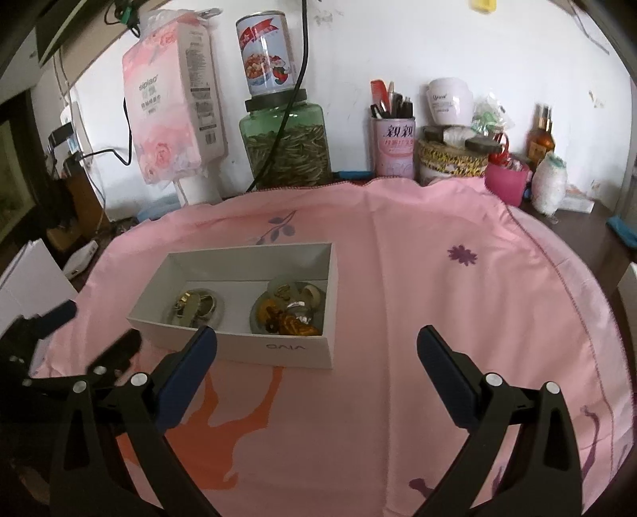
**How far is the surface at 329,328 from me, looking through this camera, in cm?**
The depth is 15.4 cm.

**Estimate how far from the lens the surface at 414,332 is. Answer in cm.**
17.7 cm or so.

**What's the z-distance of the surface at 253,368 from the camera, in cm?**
Roughly 17.7 cm.

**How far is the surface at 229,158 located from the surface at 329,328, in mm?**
I get 371 mm.

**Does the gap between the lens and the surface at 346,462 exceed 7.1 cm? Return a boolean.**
true

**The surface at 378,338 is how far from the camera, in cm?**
I'd say 18.1 cm.

